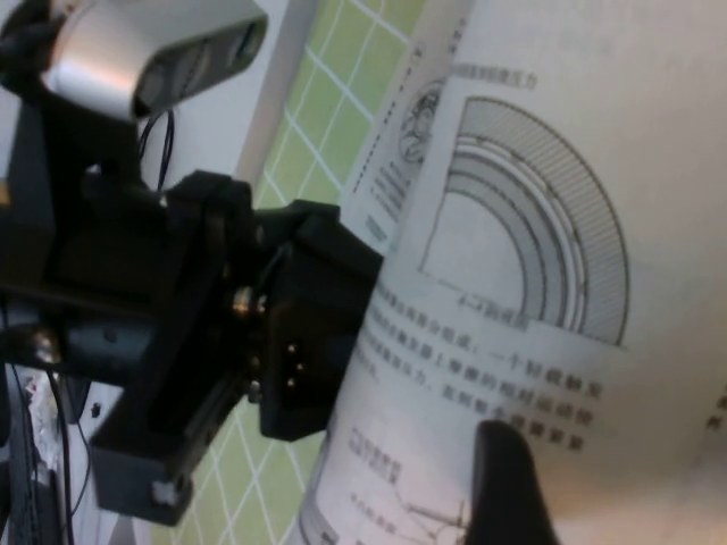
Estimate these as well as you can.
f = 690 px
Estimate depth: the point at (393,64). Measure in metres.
0.35 m

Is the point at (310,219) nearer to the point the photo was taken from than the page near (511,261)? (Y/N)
N

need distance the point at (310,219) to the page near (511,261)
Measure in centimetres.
11 cm

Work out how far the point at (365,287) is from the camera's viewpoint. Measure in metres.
0.19 m

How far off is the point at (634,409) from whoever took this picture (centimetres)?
11 cm

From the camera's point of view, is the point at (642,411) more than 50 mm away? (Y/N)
Y

